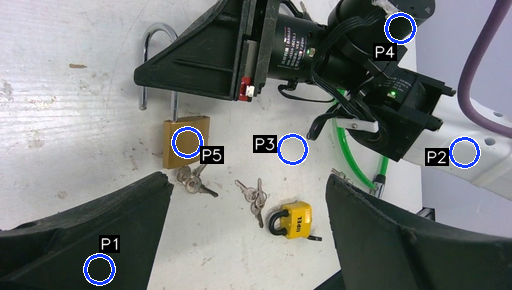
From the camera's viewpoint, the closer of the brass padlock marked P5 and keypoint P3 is the brass padlock marked P5.
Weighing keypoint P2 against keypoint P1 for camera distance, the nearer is keypoint P1.
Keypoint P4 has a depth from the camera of 0.188 metres.
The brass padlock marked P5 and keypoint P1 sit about 0.178 metres from each other.
